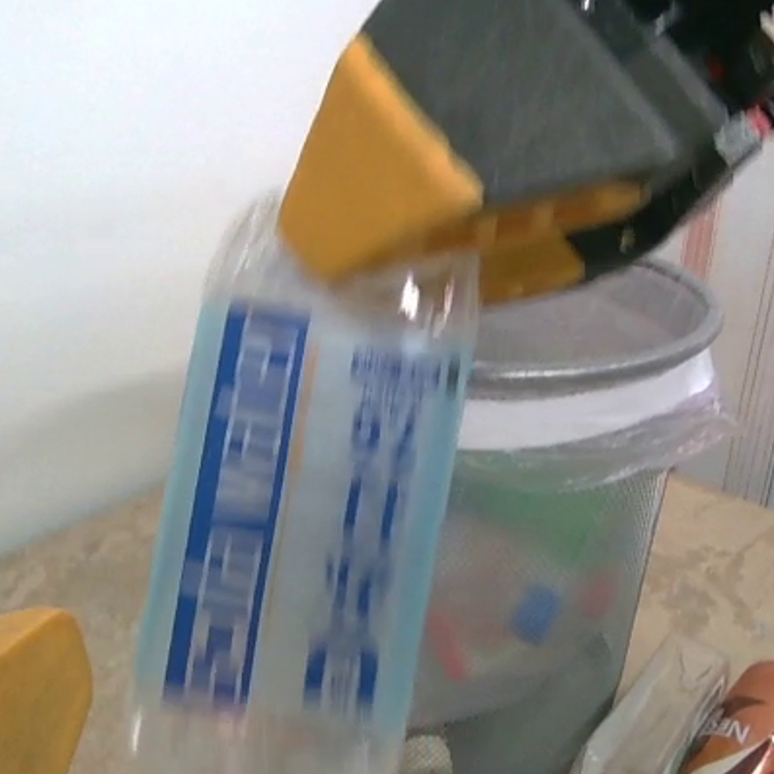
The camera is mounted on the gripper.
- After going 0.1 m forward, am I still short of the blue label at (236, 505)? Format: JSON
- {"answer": false}
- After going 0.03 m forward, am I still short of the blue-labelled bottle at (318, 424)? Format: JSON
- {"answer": true}
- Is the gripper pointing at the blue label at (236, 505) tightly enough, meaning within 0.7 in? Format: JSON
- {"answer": false}
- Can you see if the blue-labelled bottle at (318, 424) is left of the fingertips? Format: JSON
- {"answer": true}
